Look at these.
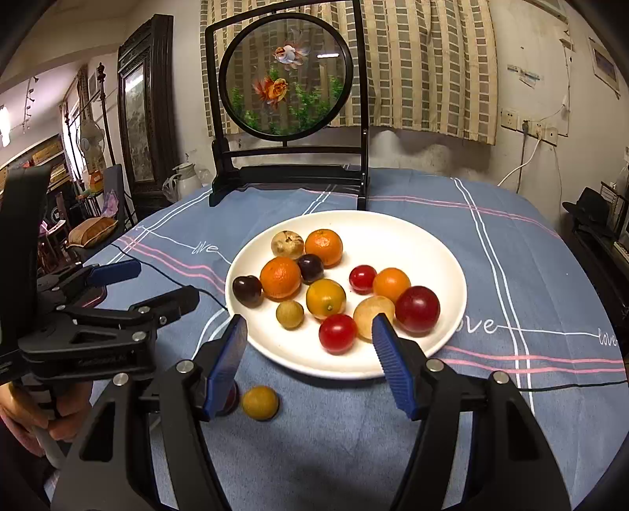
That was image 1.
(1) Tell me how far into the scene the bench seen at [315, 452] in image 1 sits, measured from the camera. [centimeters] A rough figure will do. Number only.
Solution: 13
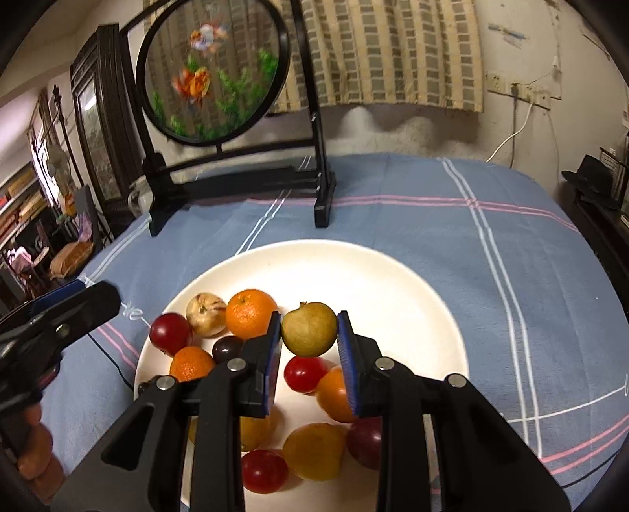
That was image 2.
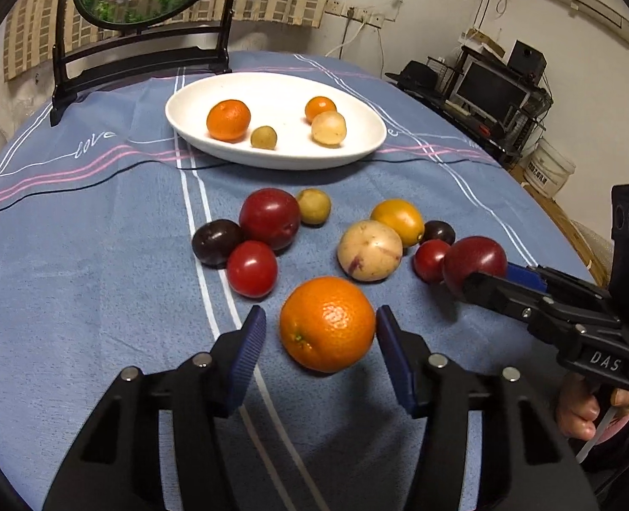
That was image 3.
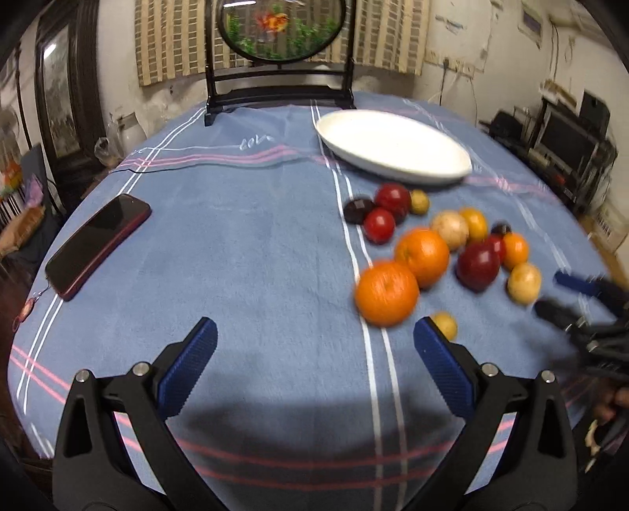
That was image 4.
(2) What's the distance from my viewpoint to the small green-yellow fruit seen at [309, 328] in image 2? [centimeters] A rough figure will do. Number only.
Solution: 11
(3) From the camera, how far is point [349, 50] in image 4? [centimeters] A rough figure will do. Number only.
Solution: 43
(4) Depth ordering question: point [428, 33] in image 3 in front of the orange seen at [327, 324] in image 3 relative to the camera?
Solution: No
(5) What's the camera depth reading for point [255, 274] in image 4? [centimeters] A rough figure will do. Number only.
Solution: 19
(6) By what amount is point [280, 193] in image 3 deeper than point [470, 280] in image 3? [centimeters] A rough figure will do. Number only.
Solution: 3
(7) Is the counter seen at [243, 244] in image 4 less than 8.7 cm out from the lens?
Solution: No
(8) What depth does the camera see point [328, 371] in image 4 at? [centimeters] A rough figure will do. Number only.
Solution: 14
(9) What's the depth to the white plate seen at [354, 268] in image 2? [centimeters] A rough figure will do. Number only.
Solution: 22
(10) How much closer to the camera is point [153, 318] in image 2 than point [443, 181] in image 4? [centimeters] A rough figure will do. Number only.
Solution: 4
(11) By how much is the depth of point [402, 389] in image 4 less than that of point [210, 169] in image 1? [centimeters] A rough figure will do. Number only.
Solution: 127
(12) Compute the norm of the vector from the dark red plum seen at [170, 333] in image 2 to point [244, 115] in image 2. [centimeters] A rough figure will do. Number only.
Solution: 31
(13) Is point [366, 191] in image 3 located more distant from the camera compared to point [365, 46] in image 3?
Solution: No
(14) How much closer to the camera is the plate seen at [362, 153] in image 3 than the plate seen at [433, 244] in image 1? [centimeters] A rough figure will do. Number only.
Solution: 6
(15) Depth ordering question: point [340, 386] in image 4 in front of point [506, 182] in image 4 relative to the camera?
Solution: Yes
